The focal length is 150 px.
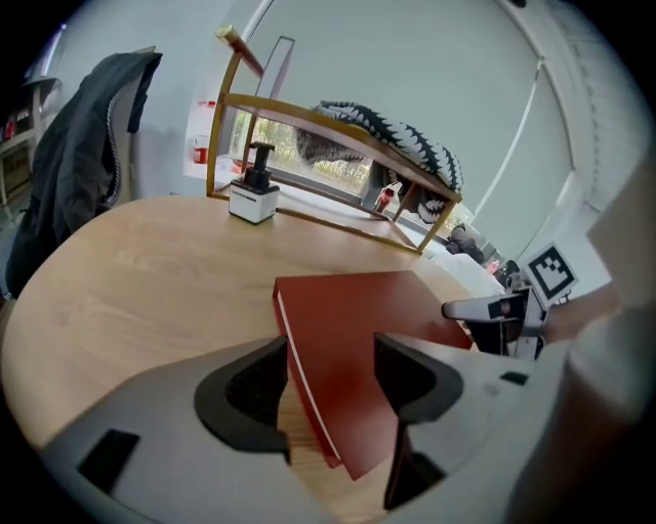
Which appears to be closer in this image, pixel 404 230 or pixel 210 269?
pixel 210 269

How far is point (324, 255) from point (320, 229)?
9.6cm

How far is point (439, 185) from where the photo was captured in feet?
1.079

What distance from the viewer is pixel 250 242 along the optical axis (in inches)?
8.70

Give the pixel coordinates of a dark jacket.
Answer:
[77, 154]

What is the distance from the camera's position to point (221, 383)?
3.8 centimetres

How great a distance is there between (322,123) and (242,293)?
0.319 metres

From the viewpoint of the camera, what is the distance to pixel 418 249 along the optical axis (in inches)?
19.36

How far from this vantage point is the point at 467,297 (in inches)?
15.38

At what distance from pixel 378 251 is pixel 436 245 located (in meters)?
0.972

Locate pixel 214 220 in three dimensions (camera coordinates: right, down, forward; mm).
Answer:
(-198, -69, 225)

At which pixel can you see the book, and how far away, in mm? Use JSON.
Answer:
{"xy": [353, 337], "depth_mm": 126}

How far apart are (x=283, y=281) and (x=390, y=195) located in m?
0.763

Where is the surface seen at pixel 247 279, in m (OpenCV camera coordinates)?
(-0.097, 0.023, 0.168)

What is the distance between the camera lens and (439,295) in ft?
1.053

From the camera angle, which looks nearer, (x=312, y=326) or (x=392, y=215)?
(x=312, y=326)

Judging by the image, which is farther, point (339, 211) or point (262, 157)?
point (339, 211)

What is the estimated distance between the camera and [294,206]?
49.2 cm

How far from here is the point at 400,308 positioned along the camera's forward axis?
179 mm
